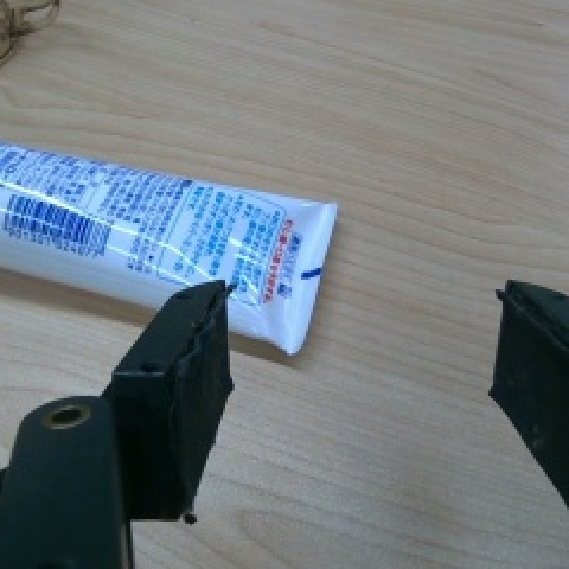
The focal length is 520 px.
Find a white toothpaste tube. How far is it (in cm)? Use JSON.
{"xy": [126, 231], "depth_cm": 15.4}
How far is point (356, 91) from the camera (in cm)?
24.0
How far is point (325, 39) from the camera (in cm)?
26.7
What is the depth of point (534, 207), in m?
0.199
